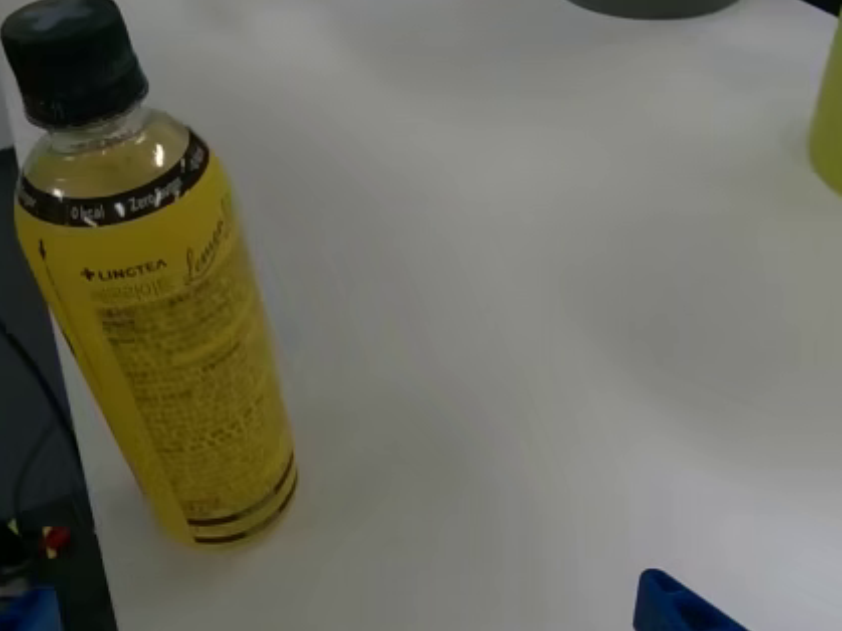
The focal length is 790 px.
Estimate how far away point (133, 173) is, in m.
0.205
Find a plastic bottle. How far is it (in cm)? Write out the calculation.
Position in the image: (159, 328)
Edges: (47, 301), (243, 236)
Size in the image = sqrt((243 - 47)^2 + (301 - 236)^2) = 206 px
Real size ≈ 6.0 cm
Depth = focal length * real size / size in the image = 790 * 6.0 / 206 = 23.0 cm
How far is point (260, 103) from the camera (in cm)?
56.4
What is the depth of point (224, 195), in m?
0.224
